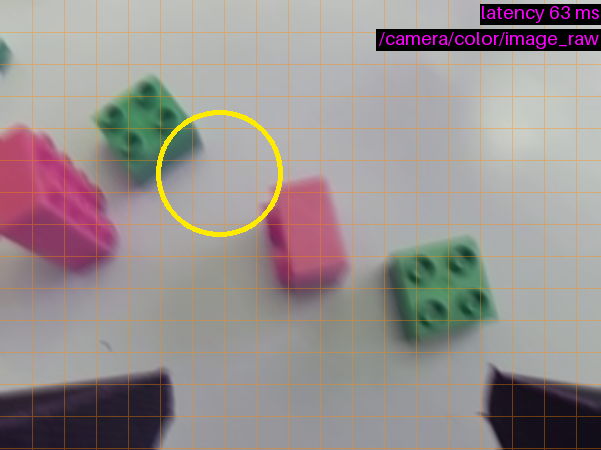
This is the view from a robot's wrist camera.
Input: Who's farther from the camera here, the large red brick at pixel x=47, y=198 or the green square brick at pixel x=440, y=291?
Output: The green square brick.
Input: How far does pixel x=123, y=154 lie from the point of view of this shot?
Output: Roughly 18.3 centimetres.
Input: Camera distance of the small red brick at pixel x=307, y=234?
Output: Roughly 16.4 centimetres.
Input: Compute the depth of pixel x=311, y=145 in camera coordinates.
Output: Roughly 20.7 centimetres.
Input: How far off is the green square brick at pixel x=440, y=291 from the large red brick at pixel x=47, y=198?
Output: Roughly 13.3 centimetres.
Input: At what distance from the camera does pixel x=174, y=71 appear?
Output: Roughly 21.7 centimetres.
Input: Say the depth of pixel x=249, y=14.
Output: Roughly 22.7 centimetres.
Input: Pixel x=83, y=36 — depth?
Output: Roughly 22.5 centimetres.
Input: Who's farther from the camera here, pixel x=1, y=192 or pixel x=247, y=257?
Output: Pixel x=247, y=257.
